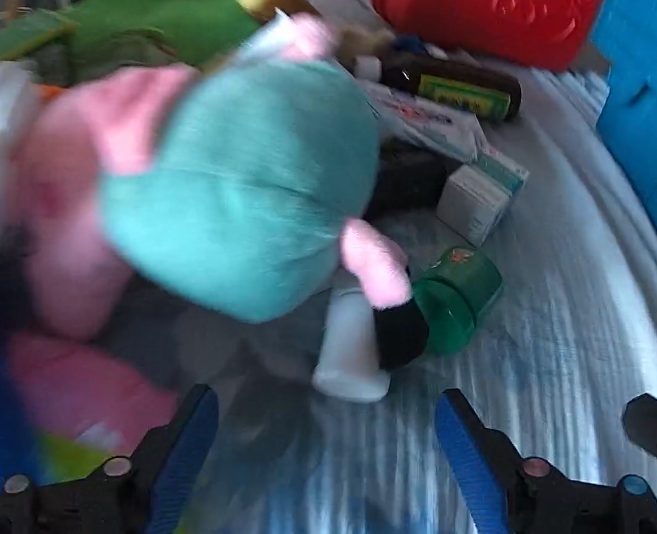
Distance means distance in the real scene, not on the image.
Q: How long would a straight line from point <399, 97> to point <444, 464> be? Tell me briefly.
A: The estimated distance from point <444, 464> to point <399, 97> is 24.6 cm.
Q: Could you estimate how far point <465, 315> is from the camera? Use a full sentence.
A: Seen from the camera, point <465, 315> lies at a depth of 16.4 cm.
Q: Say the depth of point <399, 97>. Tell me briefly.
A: The image puts point <399, 97> at a depth of 26.0 cm.
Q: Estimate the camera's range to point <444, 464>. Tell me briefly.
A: The range from the camera to point <444, 464> is 15.4 cm.
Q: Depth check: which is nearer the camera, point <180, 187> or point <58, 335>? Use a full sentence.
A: For point <180, 187> versus point <58, 335>, closer to the camera is point <180, 187>.
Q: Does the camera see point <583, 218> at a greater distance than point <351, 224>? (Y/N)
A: Y
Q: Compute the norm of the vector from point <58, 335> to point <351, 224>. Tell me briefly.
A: The distance from point <58, 335> to point <351, 224> is 15.2 cm.
